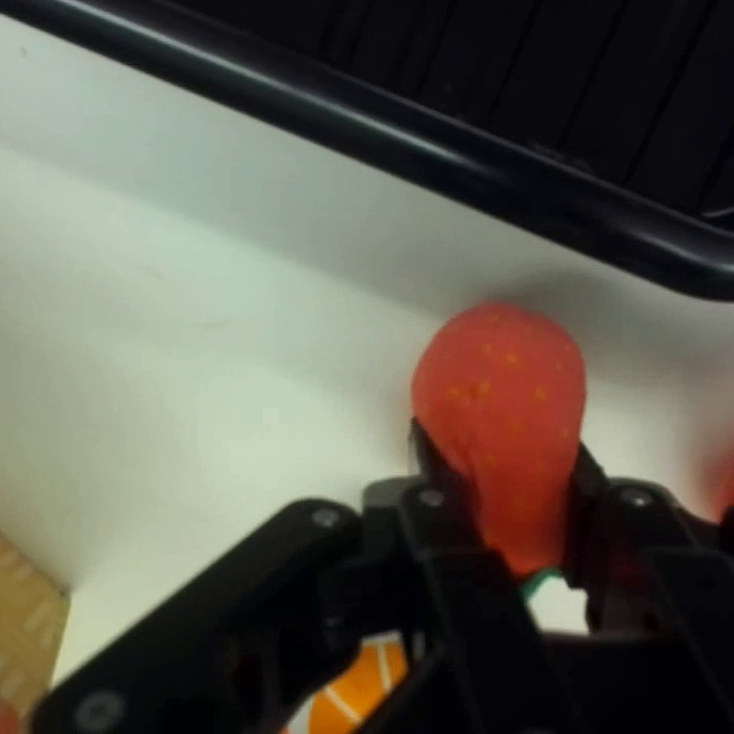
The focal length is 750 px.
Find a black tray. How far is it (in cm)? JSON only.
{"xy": [396, 138], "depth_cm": 14.9}
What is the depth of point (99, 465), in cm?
19.9
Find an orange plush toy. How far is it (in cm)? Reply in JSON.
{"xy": [503, 358], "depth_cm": 15.2}
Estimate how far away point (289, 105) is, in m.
0.15
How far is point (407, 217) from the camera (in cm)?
18.0
